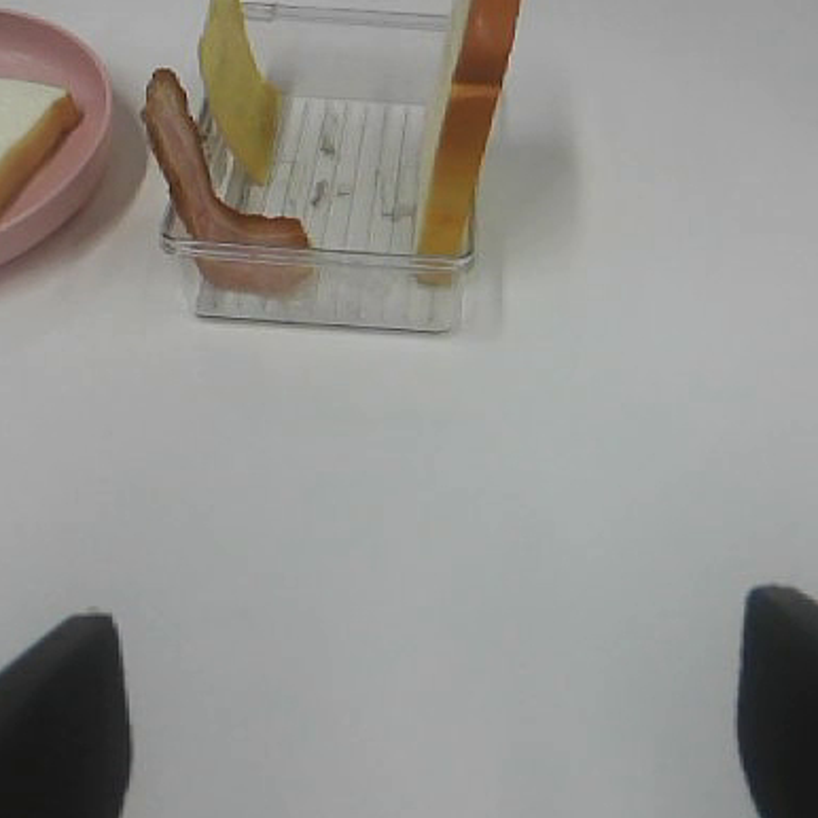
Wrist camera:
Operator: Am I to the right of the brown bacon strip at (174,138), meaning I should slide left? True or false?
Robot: True
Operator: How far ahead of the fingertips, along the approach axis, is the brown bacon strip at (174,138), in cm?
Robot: Approximately 35.1 centimeters
